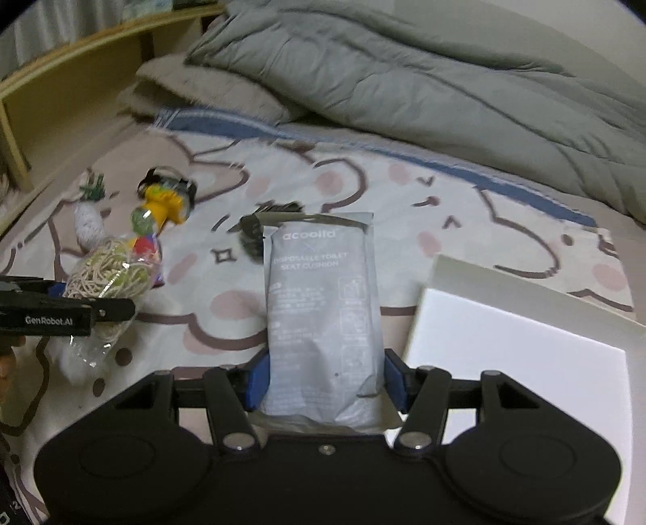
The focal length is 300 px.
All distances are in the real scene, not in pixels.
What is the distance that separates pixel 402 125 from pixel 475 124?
0.15m

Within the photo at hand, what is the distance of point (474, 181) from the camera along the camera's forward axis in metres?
0.42

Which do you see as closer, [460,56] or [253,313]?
[253,313]

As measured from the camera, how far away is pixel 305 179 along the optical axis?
1.394ft

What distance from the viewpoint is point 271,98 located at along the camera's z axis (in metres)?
0.58

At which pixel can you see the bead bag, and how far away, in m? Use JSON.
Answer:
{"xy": [107, 275], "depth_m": 0.190}

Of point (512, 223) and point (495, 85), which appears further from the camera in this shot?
point (495, 85)

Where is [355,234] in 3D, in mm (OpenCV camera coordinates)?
(13, -24, 155)

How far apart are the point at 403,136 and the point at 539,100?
1.177ft

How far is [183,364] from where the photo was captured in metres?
0.24

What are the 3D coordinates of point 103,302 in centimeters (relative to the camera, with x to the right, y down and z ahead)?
(-15.7, 1.5, 16.5)

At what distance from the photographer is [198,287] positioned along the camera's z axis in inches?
12.00

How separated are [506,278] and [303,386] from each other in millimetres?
242

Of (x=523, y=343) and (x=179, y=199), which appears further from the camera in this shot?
(x=179, y=199)

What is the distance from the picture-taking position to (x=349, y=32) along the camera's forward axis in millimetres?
564

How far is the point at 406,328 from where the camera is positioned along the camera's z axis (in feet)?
0.92

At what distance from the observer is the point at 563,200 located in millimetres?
462

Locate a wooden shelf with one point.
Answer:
(69,105)

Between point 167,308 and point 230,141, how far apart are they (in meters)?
0.36

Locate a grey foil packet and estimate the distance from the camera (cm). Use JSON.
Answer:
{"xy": [323, 307], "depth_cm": 13.6}

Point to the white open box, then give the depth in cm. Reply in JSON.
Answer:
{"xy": [525, 364], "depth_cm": 24.7}
